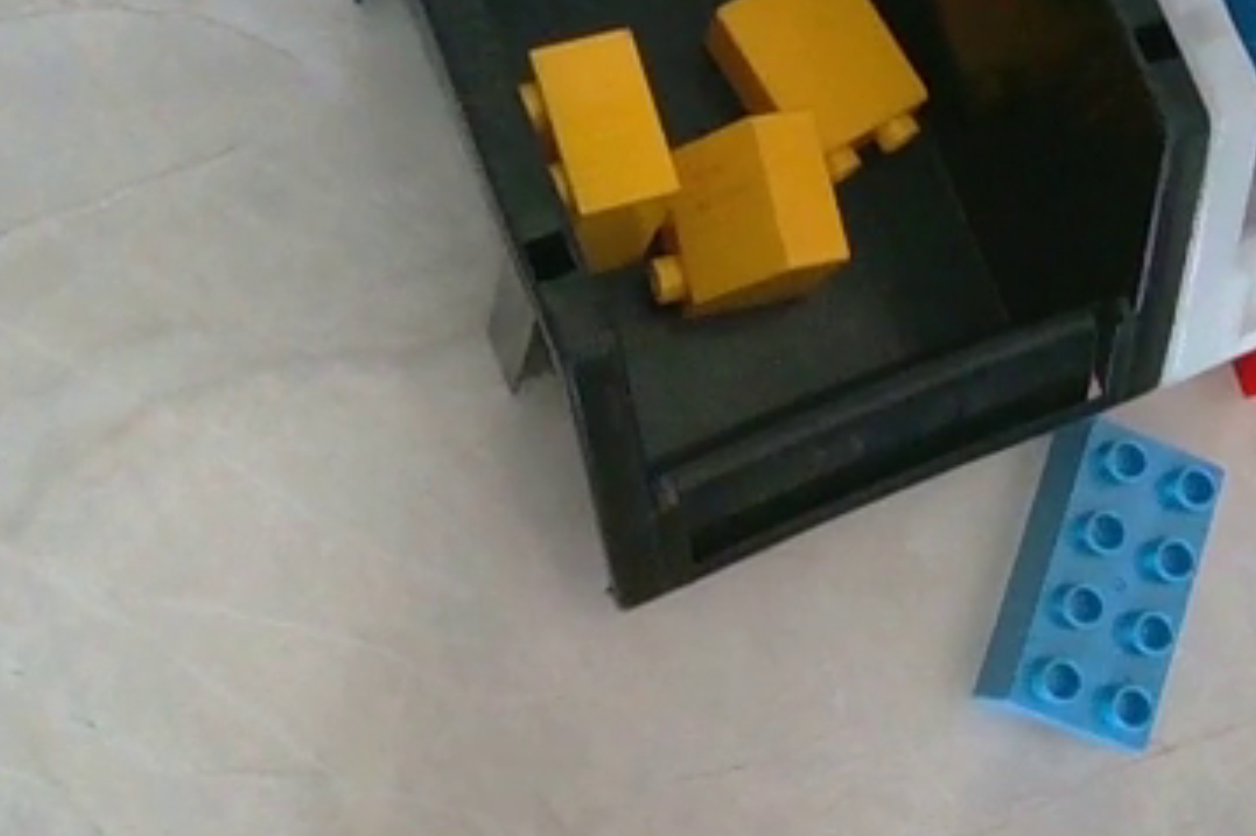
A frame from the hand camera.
### State which way the blue lego located at x=1107, y=578 must move sideways for it to be horizontally centred in the photo.
Left

### Check this for me: is the blue lego located at x=1107, y=578 narrower than 5.2 centimeters? Answer yes or no.
Yes

